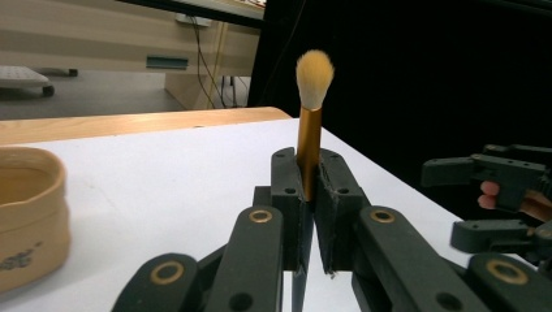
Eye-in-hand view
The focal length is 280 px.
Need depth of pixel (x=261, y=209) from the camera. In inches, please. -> 2.9 inches
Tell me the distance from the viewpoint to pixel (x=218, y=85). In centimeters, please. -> 172.7 centimeters
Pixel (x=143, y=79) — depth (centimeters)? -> 205.7 centimeters
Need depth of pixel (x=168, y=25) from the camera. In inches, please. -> 51.9 inches
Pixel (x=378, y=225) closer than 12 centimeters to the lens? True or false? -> True
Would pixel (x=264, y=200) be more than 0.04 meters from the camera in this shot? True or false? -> True
